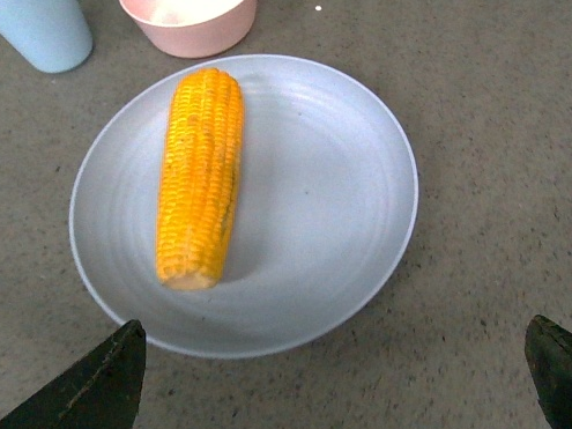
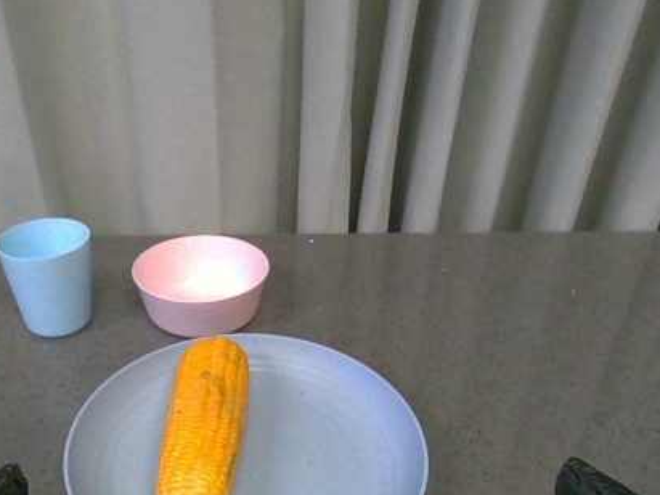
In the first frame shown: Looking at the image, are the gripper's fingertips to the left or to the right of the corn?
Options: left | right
right
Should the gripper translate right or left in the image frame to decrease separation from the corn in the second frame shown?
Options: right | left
left
